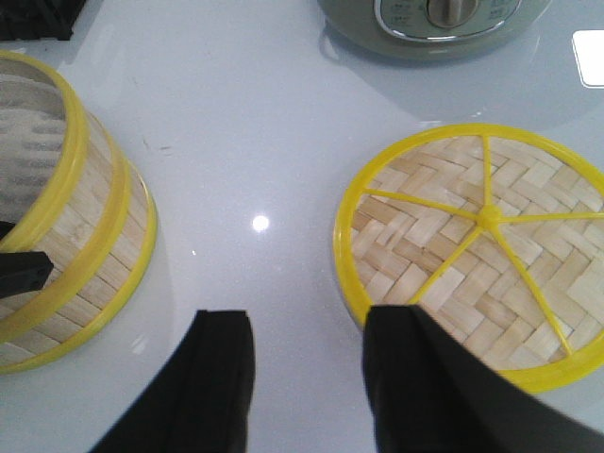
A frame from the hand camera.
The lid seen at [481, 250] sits 32.4 centimetres from the camera.
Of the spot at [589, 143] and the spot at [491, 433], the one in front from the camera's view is the spot at [491, 433].
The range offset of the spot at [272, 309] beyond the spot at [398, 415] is 28.7 centimetres.
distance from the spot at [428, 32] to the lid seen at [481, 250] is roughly 20.3 centimetres
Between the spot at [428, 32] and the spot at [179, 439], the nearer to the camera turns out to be the spot at [179, 439].
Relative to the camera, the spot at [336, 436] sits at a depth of 31.2 centimetres.
